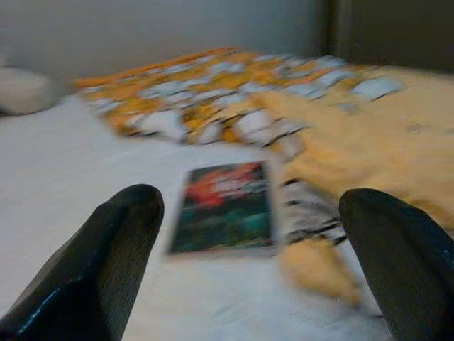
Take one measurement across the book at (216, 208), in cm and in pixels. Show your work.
True size ≈ 13.2 cm
Edge pixels: (181, 212), (270, 203)
Apparent size = √((270 − 181)² + (212 − 203)²) = 89 px
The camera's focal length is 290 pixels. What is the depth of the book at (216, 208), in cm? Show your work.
Depth = focal length × true size / apparent size = 290 × 13.2 / 89 = 43.0 cm
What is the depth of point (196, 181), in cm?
49.2
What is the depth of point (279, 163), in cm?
49.9
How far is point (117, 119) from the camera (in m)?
0.768
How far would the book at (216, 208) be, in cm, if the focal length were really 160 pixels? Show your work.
Depth = focal length × true size / apparent size = 160 × 13.2 / 89 = 23.7 cm
